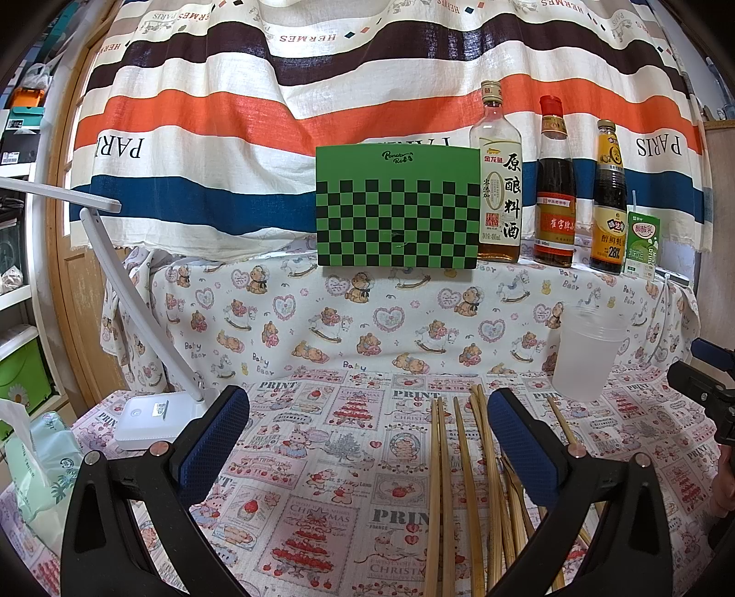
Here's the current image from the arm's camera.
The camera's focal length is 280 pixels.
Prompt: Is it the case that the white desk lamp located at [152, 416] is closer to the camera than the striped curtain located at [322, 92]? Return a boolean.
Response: true

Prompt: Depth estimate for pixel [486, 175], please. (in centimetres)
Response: 30.2 cm

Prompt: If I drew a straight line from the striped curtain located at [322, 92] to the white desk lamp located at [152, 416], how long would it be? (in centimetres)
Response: 44.5 cm

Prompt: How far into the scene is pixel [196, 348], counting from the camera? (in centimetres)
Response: 37.8 cm

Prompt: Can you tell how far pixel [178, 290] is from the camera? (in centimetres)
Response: 35.9 cm

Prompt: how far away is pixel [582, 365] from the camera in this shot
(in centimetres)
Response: 25.4 cm

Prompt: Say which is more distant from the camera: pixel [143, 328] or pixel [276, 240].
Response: pixel [276, 240]

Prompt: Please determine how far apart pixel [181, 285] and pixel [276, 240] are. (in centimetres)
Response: 16.3 cm

